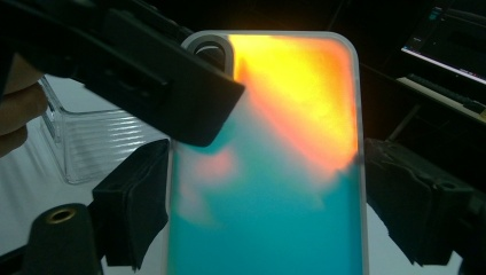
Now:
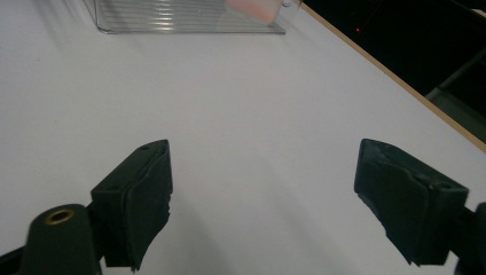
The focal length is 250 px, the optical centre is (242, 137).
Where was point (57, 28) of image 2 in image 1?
[20, 192]
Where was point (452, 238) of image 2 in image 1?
on the gripper
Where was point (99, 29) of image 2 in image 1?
[67, 180]
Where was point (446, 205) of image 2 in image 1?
on the gripper
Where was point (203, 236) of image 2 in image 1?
out of view
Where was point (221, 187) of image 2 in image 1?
out of view
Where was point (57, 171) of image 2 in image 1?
out of view
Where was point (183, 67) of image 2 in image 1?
hidden
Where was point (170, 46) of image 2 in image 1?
hidden
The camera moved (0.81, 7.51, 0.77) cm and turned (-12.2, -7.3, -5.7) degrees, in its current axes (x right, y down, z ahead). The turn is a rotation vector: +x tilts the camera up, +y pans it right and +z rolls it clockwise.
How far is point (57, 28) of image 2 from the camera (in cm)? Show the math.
Match in image 1: (20, 192)
Lens distortion: small
Corrected for the turn = (20, 192) rotated by (12.2, 7.3, 5.7) degrees = (73, 117)
Shift in y = 117 - 28 = 89 px
Pixels from centre = 117 - 137 = -20 px
Depth = (focal length * move down - pixels from centre * move ahead) / shift = (250 * 7.51 - (-20) * 0.77) / 89 = (1877.5 - (-15.4)) / 89 = 1892.9 / 89 = 21.3 cm
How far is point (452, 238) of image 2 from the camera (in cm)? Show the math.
Match in image 1: it moves with the camera, so can't triangulate
Estimated depth ~ 6.3 cm
